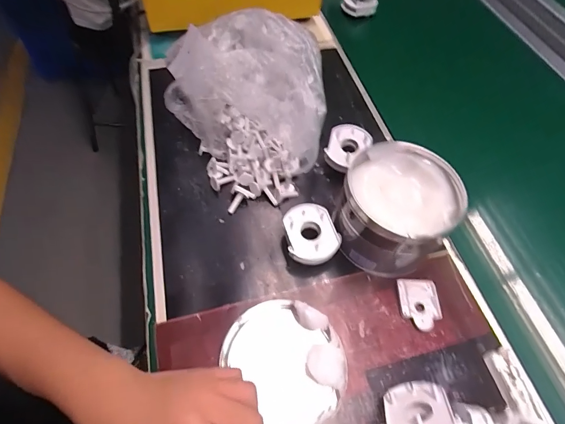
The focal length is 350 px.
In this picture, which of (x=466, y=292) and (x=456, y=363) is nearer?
(x=456, y=363)

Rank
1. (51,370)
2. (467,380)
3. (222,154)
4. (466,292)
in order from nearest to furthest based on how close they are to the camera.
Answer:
(51,370)
(467,380)
(466,292)
(222,154)

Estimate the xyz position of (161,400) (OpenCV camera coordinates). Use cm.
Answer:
(-9.7, 15.1, 28.7)

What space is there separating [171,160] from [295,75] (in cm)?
23.1

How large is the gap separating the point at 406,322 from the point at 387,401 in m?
0.09

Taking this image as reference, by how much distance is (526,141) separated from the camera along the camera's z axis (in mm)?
952

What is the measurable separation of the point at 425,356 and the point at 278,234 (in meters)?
0.22

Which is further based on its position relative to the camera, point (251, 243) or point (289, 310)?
point (251, 243)

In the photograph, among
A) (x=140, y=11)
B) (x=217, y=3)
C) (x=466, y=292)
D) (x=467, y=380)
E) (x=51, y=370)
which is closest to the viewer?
(x=51, y=370)

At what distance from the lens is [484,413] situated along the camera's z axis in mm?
325

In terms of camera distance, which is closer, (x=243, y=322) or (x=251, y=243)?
(x=243, y=322)

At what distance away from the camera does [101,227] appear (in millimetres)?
2145

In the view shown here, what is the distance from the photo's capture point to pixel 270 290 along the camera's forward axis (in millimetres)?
423

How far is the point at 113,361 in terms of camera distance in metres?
0.33

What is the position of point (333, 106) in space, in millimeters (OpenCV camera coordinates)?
(84, -175, 586)

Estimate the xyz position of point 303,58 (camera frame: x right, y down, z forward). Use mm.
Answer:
(32, -234, 532)

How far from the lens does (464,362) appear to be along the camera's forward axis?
39.4cm

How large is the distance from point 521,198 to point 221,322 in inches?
38.30

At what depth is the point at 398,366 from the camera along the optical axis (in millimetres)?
387

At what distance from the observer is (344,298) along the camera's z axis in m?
0.42

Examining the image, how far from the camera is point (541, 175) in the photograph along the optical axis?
94.3 cm

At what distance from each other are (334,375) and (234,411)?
0.404ft

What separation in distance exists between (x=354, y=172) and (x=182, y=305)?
25.5 cm
